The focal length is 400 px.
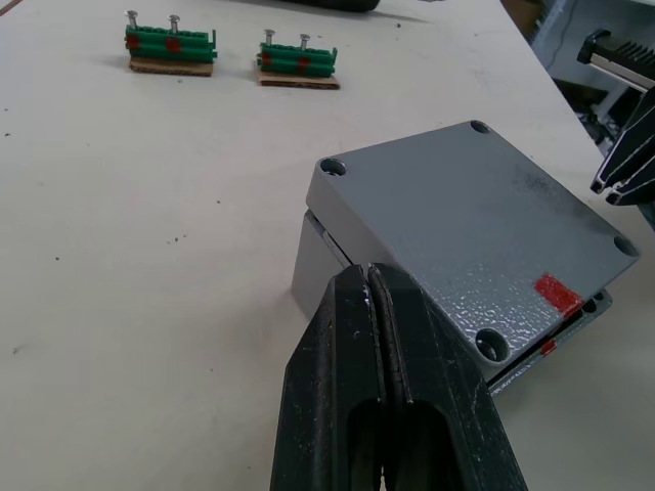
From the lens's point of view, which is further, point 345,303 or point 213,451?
point 213,451

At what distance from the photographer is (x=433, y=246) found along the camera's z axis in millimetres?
103

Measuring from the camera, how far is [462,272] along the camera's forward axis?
0.326ft

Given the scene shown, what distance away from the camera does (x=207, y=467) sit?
11.0 cm

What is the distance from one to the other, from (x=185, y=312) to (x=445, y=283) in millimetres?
88

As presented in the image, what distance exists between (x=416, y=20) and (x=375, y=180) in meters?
0.316

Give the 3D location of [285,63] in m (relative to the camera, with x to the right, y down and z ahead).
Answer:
(-0.026, -0.106, 0.236)

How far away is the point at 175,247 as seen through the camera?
153 millimetres

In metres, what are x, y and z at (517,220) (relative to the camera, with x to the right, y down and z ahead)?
(0.055, -0.007, 0.116)

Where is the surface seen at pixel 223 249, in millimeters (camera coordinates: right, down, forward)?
(-41, 2, 156)

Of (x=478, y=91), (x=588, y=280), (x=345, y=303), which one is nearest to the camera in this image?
(x=345, y=303)

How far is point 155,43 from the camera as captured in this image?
21.6 cm

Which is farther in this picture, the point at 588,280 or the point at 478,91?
the point at 478,91

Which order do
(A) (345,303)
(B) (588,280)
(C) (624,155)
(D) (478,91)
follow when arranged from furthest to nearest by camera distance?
(D) (478,91) > (C) (624,155) > (B) (588,280) > (A) (345,303)

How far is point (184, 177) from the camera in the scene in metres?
0.177

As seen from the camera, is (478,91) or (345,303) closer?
(345,303)

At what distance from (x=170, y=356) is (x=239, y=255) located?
4.6cm

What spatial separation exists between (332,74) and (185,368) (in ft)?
0.653

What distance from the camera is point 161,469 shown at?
0.108 m

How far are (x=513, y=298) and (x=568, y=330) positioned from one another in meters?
0.031

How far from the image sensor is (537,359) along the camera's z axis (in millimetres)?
111

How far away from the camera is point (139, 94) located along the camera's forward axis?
0.683 ft
